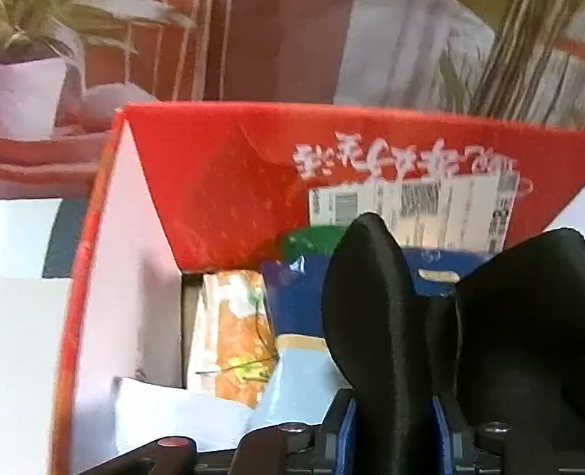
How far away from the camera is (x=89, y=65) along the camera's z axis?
44.5 centimetres

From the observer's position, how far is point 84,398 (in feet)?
0.497

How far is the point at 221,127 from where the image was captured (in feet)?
0.872

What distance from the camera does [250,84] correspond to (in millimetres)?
477

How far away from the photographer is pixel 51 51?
42.9 centimetres

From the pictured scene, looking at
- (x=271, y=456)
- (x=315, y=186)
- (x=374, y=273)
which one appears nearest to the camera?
(x=271, y=456)

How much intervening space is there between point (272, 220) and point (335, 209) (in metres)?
0.036

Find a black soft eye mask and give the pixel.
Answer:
(511, 320)

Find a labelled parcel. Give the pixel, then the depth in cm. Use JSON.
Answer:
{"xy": [417, 204], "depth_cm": 30.7}

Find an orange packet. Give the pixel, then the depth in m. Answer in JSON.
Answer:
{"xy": [234, 335], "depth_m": 0.260}

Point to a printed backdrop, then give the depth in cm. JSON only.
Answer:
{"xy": [38, 0], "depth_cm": 39.5}

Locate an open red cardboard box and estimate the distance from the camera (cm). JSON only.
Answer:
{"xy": [227, 189], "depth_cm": 28.7}

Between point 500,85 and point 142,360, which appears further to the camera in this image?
point 500,85

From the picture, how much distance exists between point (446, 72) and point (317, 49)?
0.123 m

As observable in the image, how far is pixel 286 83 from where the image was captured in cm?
48.0

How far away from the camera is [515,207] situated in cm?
31.6

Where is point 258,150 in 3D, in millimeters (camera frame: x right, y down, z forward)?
(-18, -45, 276)

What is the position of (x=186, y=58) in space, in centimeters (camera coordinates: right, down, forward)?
(-9.7, -15.7, 45.4)

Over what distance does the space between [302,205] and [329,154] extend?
0.110ft

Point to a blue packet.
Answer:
[293,299]

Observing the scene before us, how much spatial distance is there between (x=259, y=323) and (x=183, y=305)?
63 millimetres

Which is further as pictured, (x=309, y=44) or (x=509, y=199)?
(x=309, y=44)

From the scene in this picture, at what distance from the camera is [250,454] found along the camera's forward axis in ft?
0.301
